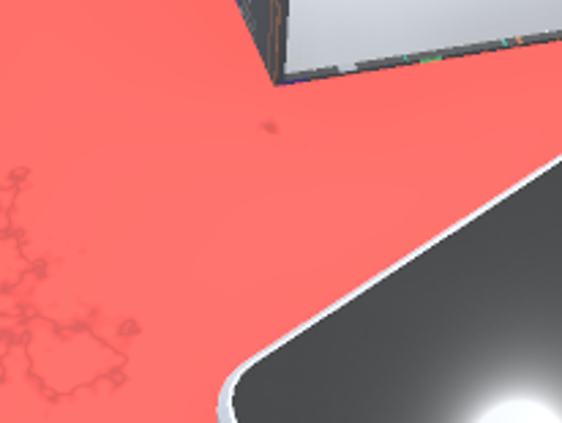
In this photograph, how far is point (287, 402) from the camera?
0.161 metres

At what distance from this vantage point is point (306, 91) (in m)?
0.219

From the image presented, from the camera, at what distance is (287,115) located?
0.214 m

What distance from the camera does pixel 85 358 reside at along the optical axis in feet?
0.574
